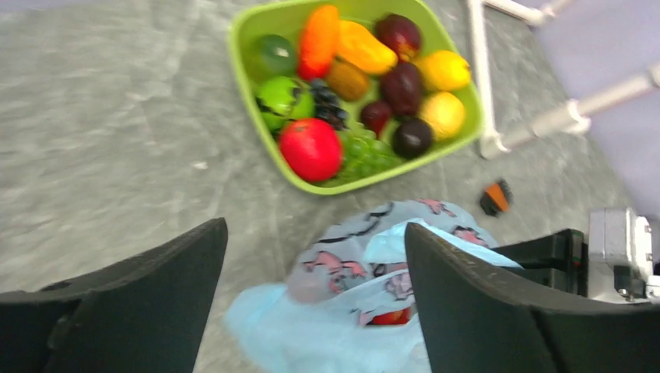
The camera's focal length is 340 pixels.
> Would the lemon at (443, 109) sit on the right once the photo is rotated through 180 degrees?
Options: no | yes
no
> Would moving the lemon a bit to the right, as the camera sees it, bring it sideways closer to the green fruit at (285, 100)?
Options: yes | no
no
